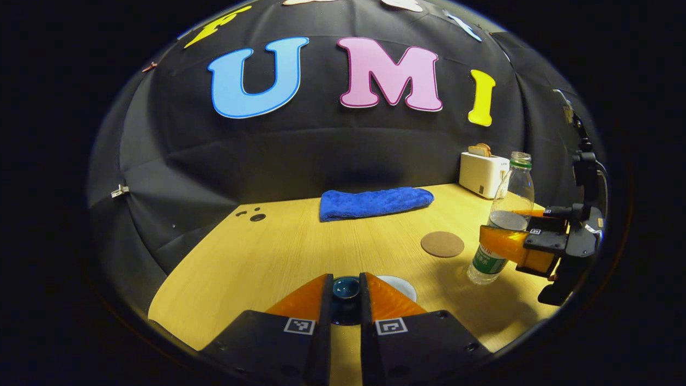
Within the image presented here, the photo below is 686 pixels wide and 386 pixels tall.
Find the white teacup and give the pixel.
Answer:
(400, 285)

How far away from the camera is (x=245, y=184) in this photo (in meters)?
0.546

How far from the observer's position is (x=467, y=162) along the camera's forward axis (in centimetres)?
56.1

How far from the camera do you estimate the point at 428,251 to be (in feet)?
0.984

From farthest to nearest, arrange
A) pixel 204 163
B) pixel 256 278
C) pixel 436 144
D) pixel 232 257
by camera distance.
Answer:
pixel 436 144 → pixel 204 163 → pixel 232 257 → pixel 256 278

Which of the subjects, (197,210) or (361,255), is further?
(197,210)

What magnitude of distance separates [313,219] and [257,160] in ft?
0.943

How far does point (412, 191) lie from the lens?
54.2cm

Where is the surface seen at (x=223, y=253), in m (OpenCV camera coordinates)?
(-0.284, 0.162, 0.313)

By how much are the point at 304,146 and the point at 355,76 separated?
304 millimetres

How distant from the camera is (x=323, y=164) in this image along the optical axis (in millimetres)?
554

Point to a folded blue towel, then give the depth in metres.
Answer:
(375, 202), 0.534 metres

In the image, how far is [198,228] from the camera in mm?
500

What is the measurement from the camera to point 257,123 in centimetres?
44.4

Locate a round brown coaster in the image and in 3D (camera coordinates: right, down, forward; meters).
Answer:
[441, 244], at (0.211, 0.124, 0.311)

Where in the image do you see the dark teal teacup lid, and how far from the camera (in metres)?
(345, 287), 0.115 metres

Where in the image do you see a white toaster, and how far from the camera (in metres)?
(482,173), 0.475 metres

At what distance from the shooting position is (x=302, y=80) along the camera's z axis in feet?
1.314

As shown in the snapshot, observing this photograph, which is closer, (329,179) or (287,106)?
(287,106)

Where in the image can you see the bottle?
(516, 181)

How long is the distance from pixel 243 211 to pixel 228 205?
9.4 centimetres

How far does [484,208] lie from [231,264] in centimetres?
72.8

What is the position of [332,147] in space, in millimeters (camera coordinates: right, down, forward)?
(-34, -163, 527)
